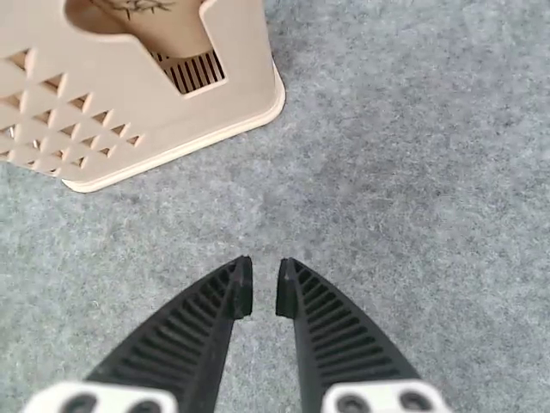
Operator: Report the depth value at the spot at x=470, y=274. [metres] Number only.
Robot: 0.204
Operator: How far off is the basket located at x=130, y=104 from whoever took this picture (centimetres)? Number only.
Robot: 17.4
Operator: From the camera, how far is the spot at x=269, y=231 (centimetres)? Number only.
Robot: 21.8
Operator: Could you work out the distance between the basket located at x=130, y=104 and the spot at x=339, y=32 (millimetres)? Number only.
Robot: 134
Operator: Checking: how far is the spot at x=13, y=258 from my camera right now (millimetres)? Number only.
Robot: 231
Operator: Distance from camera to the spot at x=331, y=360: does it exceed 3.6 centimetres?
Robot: yes
